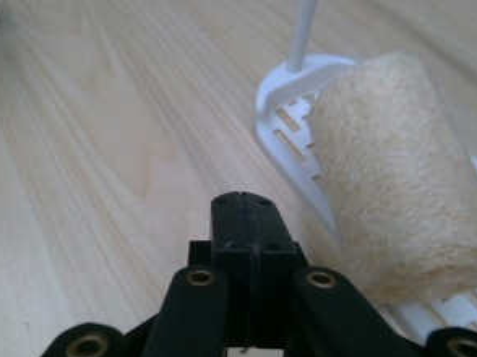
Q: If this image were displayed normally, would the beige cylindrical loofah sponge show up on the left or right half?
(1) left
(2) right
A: (2) right
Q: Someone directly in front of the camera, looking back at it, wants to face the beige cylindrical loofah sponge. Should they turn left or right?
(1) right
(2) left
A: (2) left
